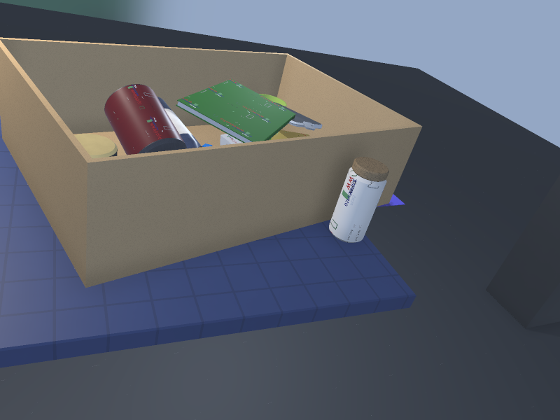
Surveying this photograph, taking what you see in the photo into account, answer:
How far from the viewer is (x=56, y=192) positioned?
0.558 metres

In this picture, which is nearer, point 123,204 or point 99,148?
point 123,204

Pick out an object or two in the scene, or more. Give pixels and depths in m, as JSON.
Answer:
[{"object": "can", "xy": [141, 121], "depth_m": 0.569}, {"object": "jar", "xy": [358, 199], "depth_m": 0.703}, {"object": "book", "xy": [237, 111], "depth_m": 0.740}]

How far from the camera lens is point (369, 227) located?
7.901 ft

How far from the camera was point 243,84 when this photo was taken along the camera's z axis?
101.4 cm

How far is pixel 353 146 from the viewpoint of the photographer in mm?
720

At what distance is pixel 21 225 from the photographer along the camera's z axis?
597 mm

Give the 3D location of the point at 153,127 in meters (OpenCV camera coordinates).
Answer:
(-0.160, -0.104, 0.566)

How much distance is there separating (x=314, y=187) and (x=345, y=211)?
63mm

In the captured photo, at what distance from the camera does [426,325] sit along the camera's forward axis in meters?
1.848

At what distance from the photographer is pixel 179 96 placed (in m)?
0.928

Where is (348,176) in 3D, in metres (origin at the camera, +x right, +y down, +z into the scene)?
(0.108, -0.054, 0.710)

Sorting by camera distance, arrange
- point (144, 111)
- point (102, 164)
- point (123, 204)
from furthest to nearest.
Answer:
point (144, 111) → point (123, 204) → point (102, 164)

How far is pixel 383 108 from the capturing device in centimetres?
87.2

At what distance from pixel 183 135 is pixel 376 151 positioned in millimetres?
330

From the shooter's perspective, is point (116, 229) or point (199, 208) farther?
point (199, 208)

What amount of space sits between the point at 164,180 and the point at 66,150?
110 millimetres

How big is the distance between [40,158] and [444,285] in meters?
1.932
